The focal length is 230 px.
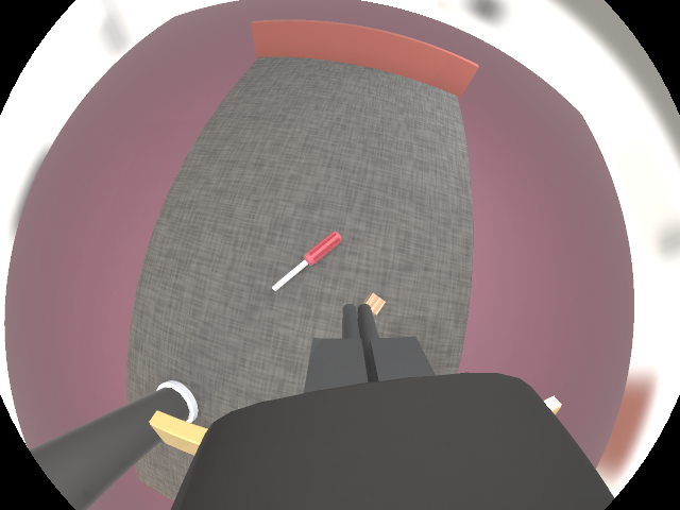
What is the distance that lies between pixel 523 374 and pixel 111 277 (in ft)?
8.320

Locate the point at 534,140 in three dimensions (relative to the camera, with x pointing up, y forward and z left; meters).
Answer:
(1.108, 1.444, -1.892)

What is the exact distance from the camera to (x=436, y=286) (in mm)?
384

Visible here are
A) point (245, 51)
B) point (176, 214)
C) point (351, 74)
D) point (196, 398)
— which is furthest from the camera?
point (245, 51)

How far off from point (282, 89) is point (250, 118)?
12.8 centimetres

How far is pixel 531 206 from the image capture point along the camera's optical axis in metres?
1.218

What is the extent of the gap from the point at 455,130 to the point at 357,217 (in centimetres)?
38.9

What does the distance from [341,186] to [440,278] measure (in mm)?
250

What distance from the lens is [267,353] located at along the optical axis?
1.095 feet

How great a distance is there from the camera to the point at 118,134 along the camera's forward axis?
108.7cm

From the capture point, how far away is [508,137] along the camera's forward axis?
1.372 meters

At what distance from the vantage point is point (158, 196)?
39.32 inches

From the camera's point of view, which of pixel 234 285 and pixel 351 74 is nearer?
pixel 234 285

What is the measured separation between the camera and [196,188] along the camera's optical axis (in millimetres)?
388

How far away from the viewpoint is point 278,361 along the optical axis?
0.332m

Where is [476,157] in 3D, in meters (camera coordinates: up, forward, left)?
(0.652, 1.248, -0.916)

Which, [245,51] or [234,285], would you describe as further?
[245,51]
